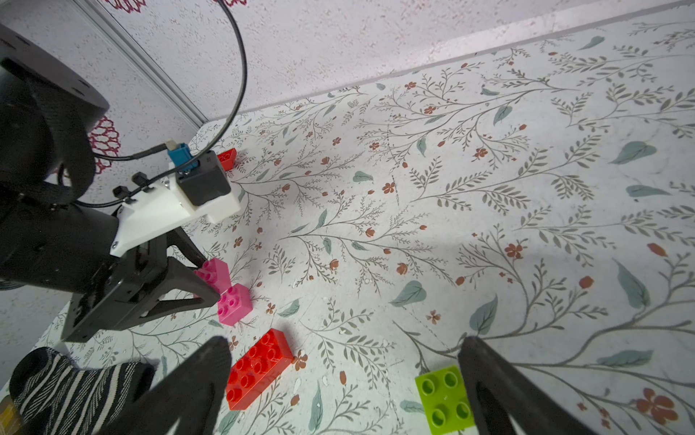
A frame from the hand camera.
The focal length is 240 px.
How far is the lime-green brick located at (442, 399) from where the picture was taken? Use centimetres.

Maybe 16.3 cm.

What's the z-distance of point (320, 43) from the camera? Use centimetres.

About 47.7 cm from the camera.

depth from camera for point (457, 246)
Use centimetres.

Close to 23.2 cm.

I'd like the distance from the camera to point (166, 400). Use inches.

Around 2.5 in.

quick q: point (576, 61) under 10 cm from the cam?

no

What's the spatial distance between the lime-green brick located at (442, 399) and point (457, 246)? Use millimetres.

Around 119 mm.

